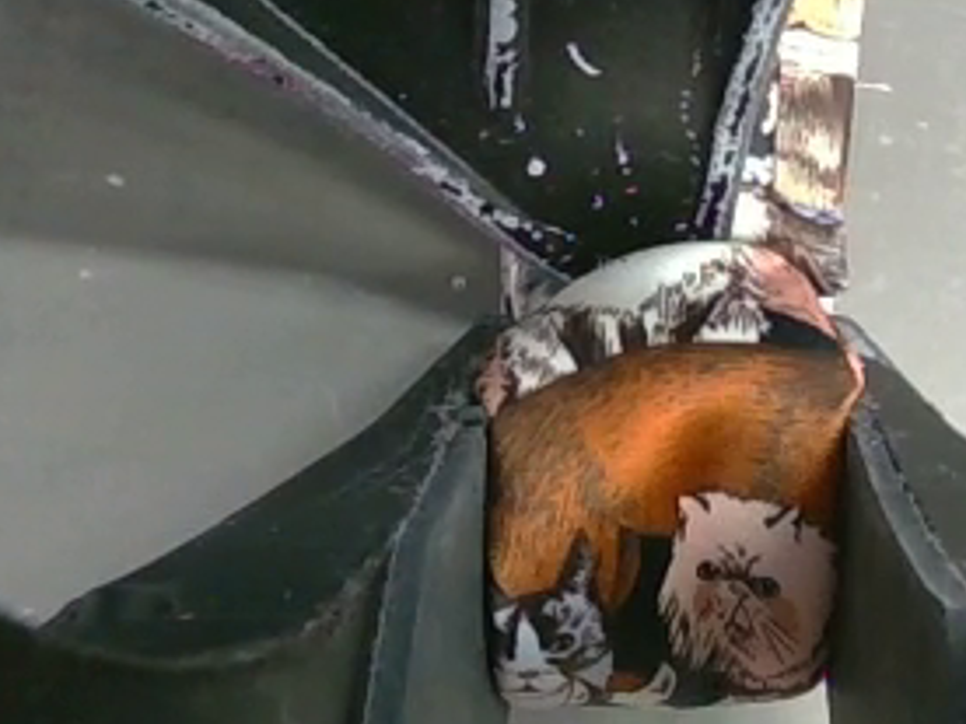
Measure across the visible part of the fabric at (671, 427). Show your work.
Real span: about 4.0 cm
Endpoints: (671, 246), (671, 704)
Apparent span = 704 - 246 = 458 px
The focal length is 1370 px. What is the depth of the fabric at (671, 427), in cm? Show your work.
Distance = focal length * real span / apparent span = 1370 * 4.0 / 458 = 12.0 cm
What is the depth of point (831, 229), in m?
0.16
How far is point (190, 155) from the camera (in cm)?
14.8
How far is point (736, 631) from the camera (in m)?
0.11
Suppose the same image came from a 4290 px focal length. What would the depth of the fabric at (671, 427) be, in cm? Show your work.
Distance = focal length * real span / apparent span = 4290 * 4.0 / 458 = 37.5 cm
